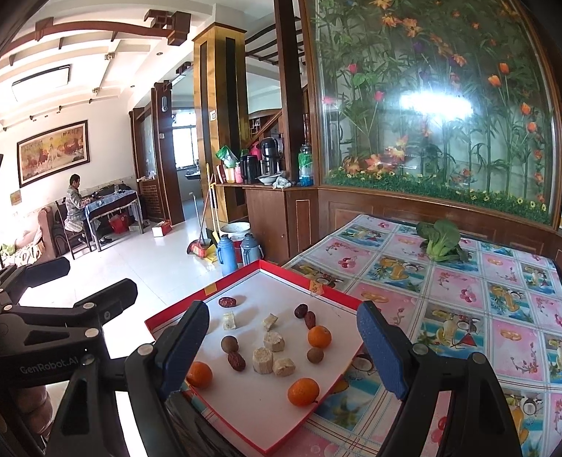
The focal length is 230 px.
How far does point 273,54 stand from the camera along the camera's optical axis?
317.6 centimetres

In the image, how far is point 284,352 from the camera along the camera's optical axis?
266 millimetres

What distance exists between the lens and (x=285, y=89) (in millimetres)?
1485

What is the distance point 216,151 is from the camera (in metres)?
2.014

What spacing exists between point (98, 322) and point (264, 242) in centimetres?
181.9

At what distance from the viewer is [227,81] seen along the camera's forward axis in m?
1.882

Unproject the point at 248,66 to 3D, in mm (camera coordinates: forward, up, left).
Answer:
(3384, 3026, 609)

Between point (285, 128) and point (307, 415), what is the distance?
171.5 cm

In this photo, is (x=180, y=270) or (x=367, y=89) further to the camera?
(x=180, y=270)

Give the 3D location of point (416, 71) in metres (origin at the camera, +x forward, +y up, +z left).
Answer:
(0.959, 0.998, -0.832)

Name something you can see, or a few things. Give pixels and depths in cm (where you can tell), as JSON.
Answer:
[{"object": "patterned cloth", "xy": [506, 324]}, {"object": "green leafy vegetable", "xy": [441, 239], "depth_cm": 44.3}, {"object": "red-rimmed shallow tray", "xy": [271, 268], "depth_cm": 44.1}]

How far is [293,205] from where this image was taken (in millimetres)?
1641

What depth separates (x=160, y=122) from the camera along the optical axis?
2.932m

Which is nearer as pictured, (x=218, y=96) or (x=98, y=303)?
(x=98, y=303)

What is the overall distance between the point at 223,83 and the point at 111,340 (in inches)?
94.90

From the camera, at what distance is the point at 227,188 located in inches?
84.35

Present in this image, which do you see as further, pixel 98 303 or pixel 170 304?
pixel 170 304

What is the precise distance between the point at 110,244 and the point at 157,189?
121.2 centimetres
